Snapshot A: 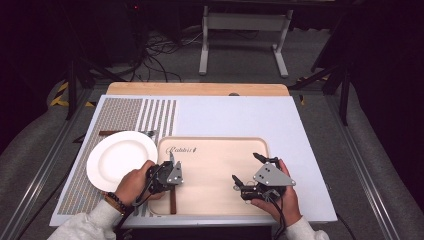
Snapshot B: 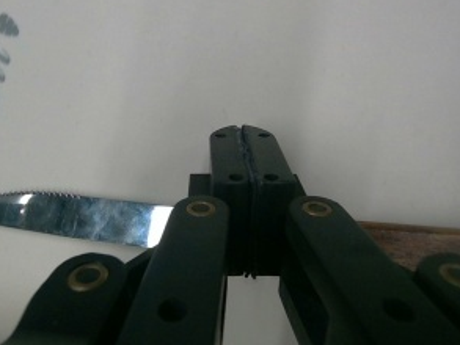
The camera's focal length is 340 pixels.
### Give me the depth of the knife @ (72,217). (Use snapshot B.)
~12.1 cm

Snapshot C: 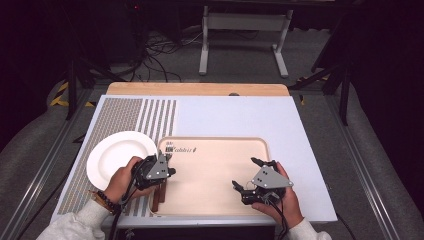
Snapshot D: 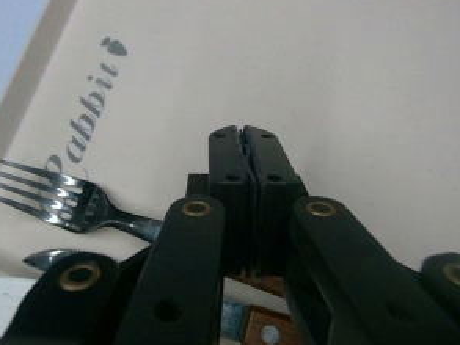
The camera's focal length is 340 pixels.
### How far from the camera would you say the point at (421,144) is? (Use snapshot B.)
~10.1 cm

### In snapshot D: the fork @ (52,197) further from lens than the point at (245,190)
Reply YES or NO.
YES

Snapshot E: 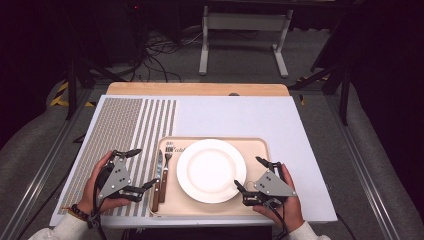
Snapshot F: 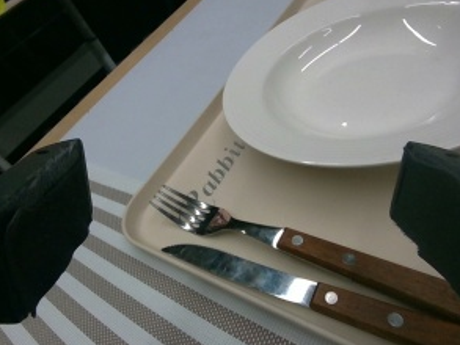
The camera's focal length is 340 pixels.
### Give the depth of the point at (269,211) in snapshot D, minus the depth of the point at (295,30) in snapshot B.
-3.1 cm

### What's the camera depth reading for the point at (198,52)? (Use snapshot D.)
~16.7 cm

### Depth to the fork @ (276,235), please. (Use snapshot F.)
~19.2 cm

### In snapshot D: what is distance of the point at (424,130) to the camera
~12.9 cm

